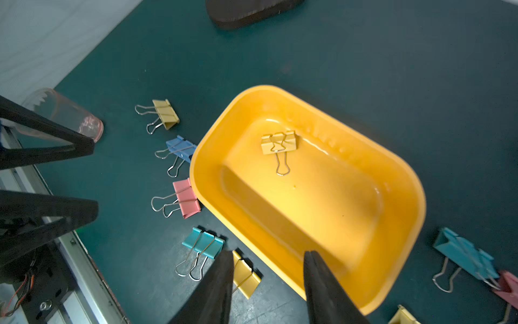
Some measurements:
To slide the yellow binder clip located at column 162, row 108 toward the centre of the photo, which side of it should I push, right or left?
left
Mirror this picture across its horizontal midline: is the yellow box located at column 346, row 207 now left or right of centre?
right
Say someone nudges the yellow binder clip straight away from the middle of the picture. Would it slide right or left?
left
